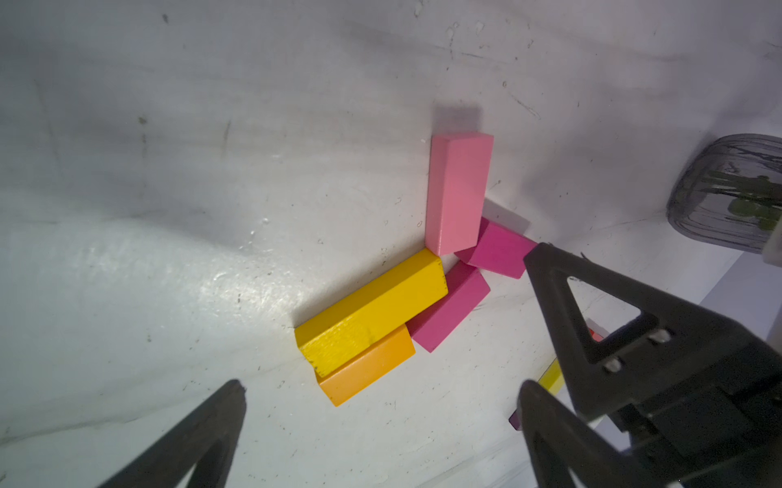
the purple block seen at column 501, row 249 from fingertips, gripper axes: 2.9 in right, 0.1 in up and 3.6 in forward.
the long yellow block seen at column 370, row 312 ahead of fingertips along the tool axis: 2.2 in.
the long yellow block seen at column 370, row 312 lateral displacement from the fingertips: 0.3 in left.
lateral correction for the magenta block seen at column 436, row 322: Right.
